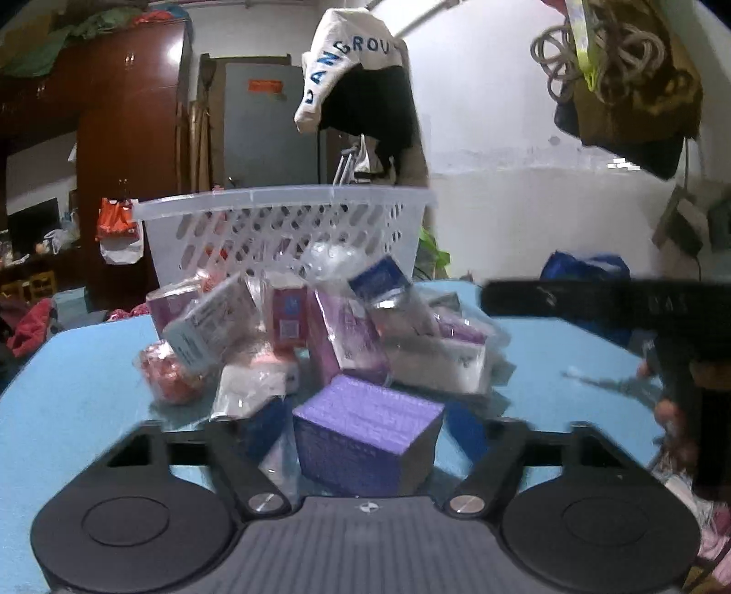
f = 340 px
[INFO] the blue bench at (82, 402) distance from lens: 0.185 meters
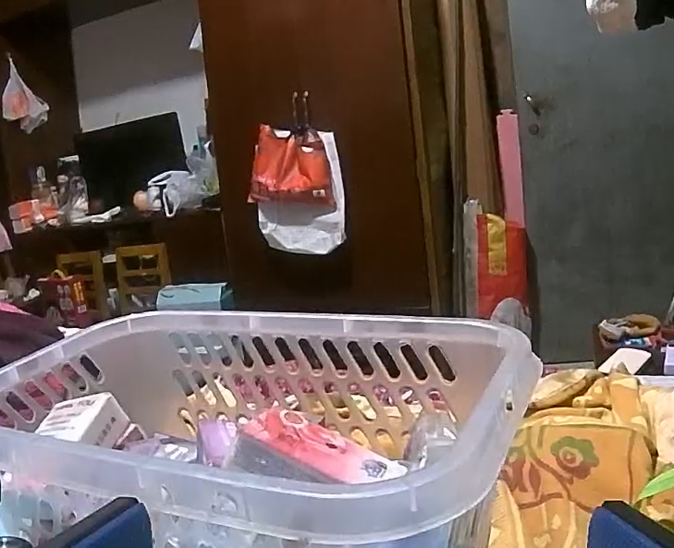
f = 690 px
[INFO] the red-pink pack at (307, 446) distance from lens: 0.296 meters
